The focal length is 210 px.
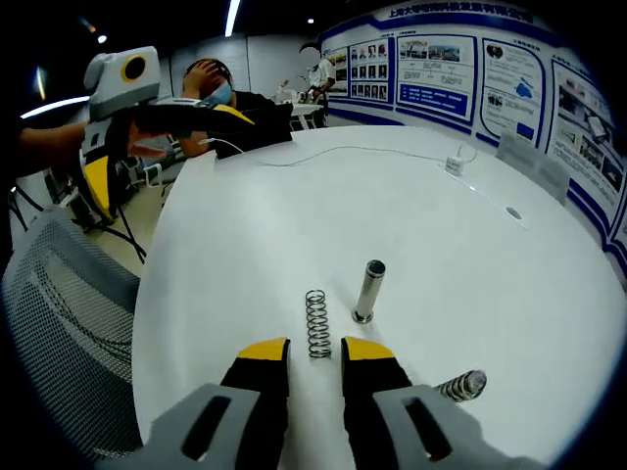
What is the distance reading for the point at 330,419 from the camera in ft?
0.30

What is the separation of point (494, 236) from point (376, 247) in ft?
0.62

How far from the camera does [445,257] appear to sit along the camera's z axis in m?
0.19

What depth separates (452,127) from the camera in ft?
5.37

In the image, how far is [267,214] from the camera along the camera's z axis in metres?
0.26

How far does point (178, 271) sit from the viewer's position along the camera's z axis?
0.19 metres

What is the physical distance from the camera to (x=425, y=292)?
162 mm

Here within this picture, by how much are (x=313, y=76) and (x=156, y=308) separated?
8.973ft

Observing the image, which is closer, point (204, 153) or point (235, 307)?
point (235, 307)

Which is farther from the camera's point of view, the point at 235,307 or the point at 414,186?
the point at 414,186

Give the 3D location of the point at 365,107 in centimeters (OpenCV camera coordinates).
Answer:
(79.6, -222.2, 279.1)

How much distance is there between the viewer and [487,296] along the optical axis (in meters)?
0.15

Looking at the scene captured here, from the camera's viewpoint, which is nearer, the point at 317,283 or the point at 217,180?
the point at 317,283

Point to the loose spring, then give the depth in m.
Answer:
(315, 324), 0.147 m

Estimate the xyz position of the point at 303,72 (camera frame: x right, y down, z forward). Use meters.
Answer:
(-0.314, -3.799, 3.455)

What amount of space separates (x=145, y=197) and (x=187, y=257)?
10.858 ft

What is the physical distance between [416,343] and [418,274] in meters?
0.07

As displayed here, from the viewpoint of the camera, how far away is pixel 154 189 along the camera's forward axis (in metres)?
2.45
